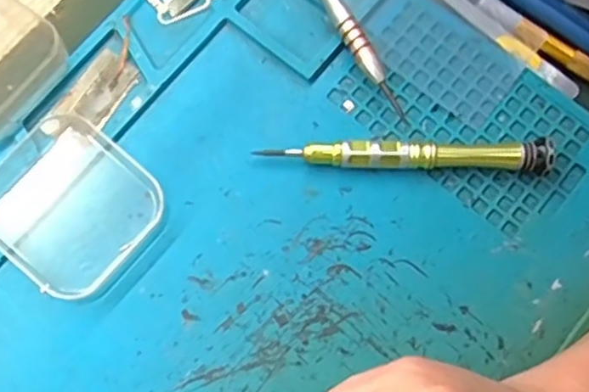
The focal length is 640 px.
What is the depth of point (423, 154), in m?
0.266
